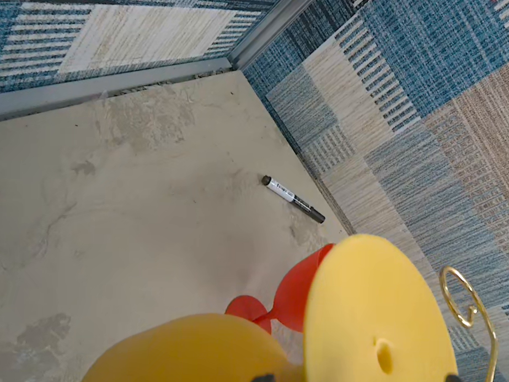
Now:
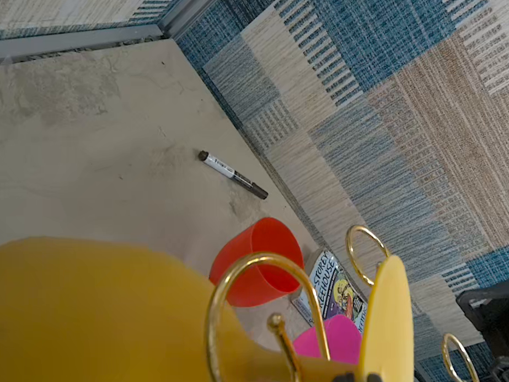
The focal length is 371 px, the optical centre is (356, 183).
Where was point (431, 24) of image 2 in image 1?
[493, 49]
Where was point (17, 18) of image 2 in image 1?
[113, 57]
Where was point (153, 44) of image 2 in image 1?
[223, 76]
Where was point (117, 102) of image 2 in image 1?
[192, 131]
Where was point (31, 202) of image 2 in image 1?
[119, 224]
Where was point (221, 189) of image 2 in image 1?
[282, 212]
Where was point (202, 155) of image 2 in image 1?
[265, 180]
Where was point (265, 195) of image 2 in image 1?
[322, 219]
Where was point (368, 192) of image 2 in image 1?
[424, 218]
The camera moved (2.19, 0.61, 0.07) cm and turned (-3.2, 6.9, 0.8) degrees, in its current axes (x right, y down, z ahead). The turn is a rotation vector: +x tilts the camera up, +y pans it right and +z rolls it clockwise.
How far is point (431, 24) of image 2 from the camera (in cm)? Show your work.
Same point in image 1: (493, 49)
Lens distortion: small, but non-square pixels can throw off triangulation
Depth: about 62.6 cm
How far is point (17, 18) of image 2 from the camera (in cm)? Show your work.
Same point in image 1: (113, 57)
Lens distortion: small, but non-square pixels can throw off triangulation
Depth: about 43.9 cm
